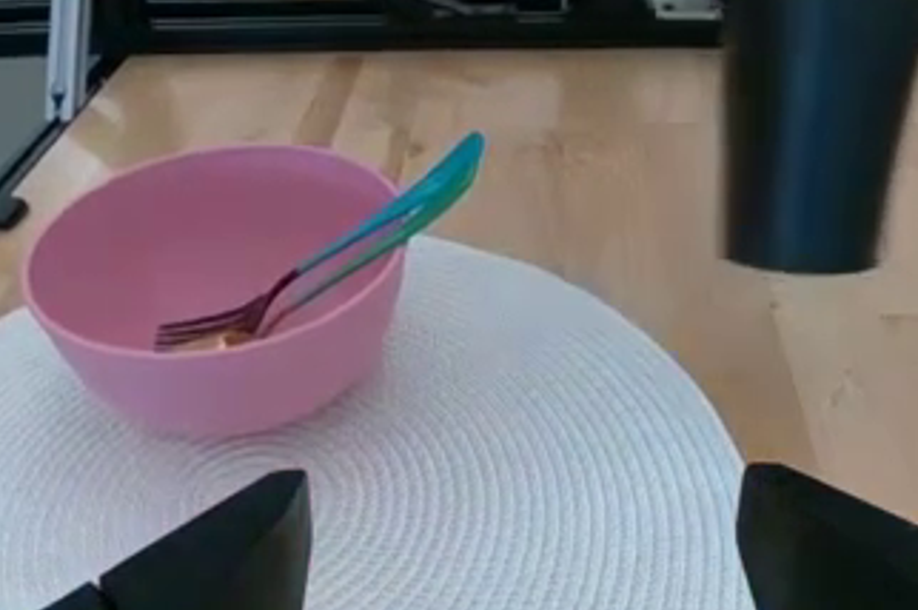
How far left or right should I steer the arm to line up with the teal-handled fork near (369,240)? 3.5 cm to the left.
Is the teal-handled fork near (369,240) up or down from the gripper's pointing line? Down.
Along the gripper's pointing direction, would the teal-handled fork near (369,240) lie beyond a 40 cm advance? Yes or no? No.
